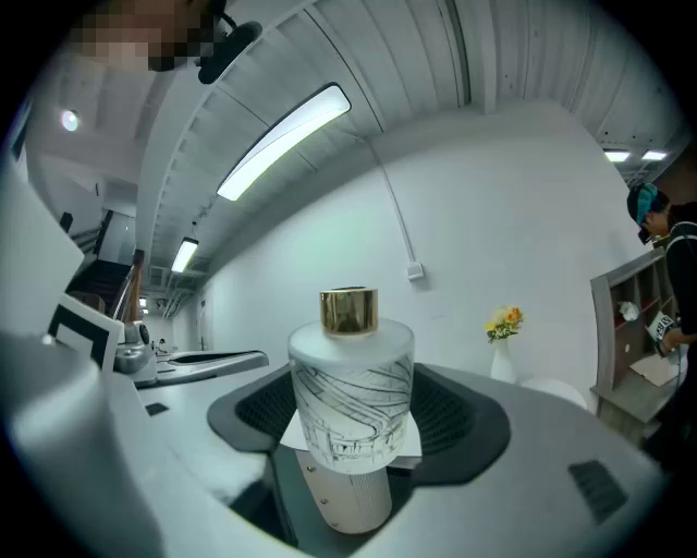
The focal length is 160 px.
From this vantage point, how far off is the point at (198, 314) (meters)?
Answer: around 2.619 m
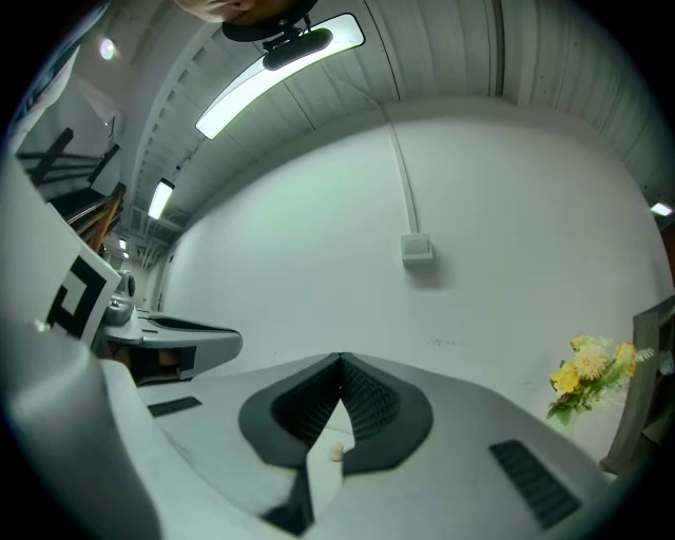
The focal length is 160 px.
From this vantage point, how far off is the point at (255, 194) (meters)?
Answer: around 1.048 m
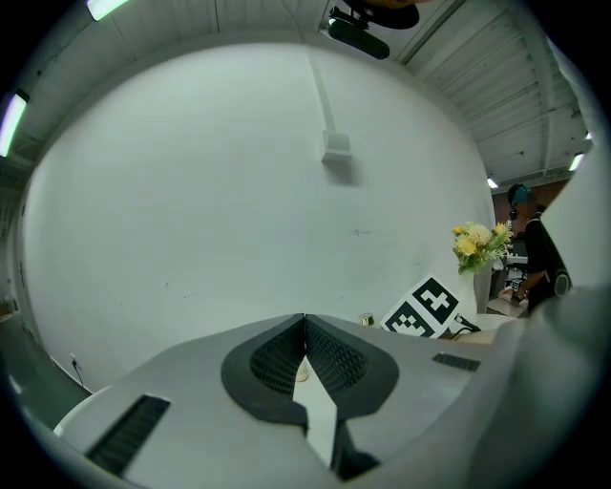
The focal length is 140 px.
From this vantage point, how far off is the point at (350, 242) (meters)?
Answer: around 0.405 m
